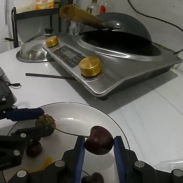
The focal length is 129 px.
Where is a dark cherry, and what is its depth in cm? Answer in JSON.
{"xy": [99, 140], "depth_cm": 11.2}
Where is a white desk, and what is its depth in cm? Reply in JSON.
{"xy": [153, 115], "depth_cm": 26.9}
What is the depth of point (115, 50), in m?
0.290
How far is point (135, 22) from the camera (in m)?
0.375
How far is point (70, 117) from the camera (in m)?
0.224
